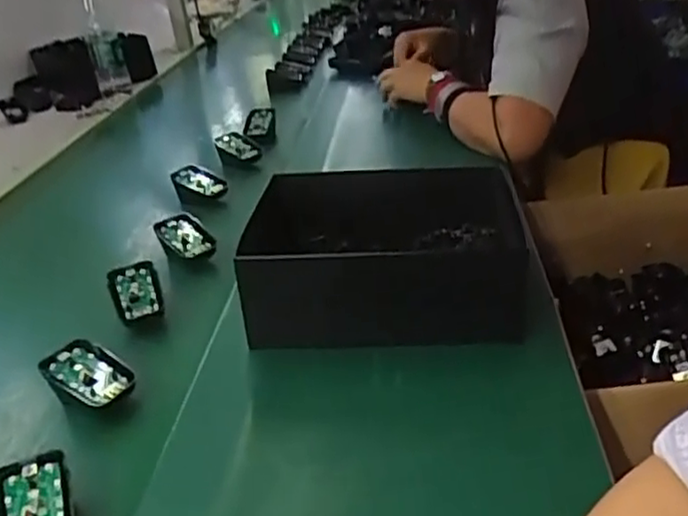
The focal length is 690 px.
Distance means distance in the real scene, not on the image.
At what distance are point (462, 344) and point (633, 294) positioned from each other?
0.496 m

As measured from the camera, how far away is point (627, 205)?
929mm

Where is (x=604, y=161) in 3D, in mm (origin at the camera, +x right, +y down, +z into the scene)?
(368, -136, 951)

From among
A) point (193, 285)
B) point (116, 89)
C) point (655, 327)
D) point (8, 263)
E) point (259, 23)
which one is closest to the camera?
point (193, 285)

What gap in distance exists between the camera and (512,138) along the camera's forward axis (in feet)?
2.835

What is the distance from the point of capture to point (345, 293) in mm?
548

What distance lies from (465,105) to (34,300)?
804mm

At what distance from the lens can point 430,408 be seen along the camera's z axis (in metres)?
0.587

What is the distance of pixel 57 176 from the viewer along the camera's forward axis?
3.940ft

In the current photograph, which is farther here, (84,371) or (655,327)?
(655,327)

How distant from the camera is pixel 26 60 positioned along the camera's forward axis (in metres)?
1.426

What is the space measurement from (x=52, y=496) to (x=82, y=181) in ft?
2.951

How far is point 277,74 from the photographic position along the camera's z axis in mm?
1311

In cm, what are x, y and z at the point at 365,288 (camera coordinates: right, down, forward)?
(1.7, 2.4, 54.4)

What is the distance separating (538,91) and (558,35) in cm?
6.9

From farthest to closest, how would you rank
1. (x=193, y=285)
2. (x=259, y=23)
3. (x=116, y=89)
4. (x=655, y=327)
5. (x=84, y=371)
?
1. (x=259, y=23)
2. (x=116, y=89)
3. (x=655, y=327)
4. (x=193, y=285)
5. (x=84, y=371)

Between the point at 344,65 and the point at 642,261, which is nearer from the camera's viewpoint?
the point at 642,261

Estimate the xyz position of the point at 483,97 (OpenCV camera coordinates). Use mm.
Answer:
(190, -219, 927)

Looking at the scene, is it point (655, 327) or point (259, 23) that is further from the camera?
point (259, 23)

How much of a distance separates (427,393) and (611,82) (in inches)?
23.41

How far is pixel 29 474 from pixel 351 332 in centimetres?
25.1

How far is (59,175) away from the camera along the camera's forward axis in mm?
1216

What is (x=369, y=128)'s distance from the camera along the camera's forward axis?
1.018 meters
